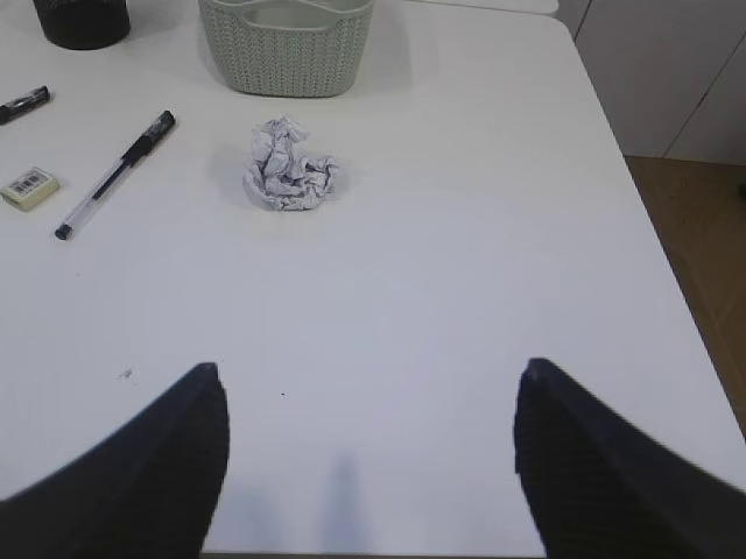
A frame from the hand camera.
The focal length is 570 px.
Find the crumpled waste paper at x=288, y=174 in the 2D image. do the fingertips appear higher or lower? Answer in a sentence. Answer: The fingertips are lower in the 2D image.
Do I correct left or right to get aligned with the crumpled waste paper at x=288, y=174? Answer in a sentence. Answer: From the hand's current position, the crumpled waste paper at x=288, y=174 is to the left.
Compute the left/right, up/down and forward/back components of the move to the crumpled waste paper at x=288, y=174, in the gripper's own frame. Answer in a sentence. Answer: Move the gripper 5.5 cm to the left, 4.7 cm down and 31.6 cm forward.
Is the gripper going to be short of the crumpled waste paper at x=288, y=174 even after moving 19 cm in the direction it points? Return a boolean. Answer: true
